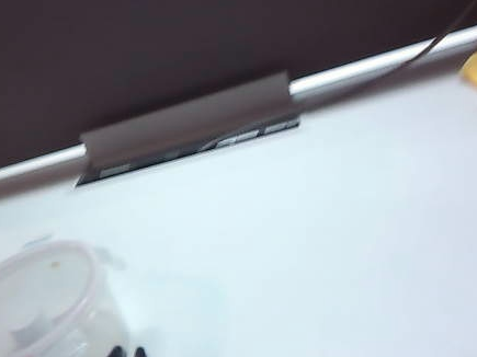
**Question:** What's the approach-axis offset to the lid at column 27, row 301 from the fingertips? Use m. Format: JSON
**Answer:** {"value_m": 0.244}

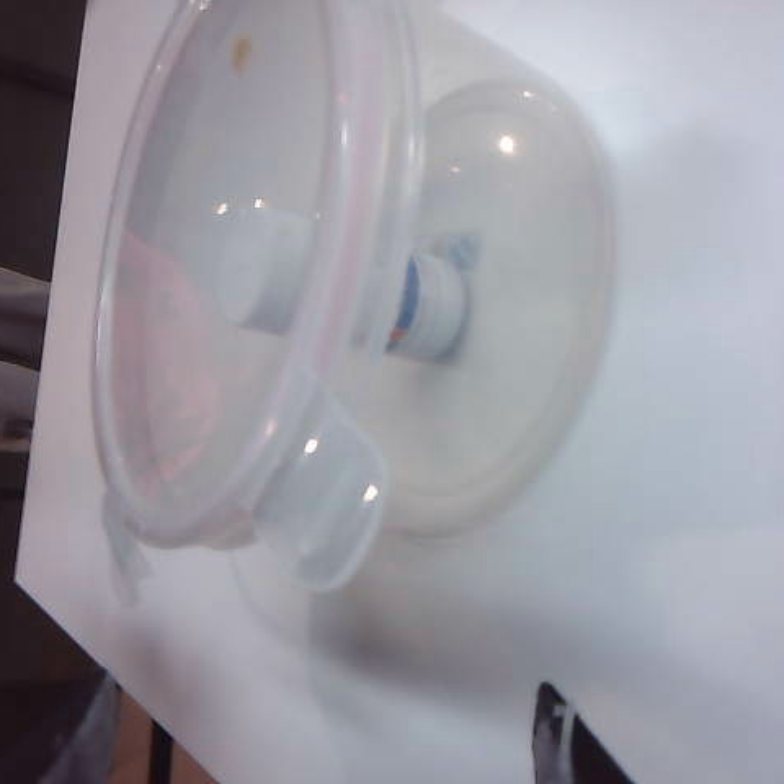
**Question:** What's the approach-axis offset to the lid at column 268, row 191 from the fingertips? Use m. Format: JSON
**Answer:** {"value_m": 0.134}

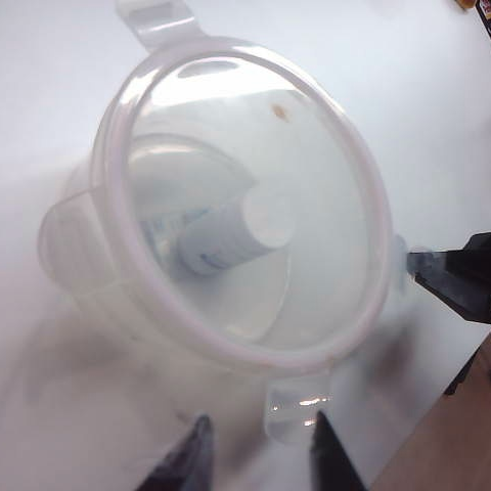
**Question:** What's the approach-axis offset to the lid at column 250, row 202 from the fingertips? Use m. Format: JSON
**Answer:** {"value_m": 0.133}

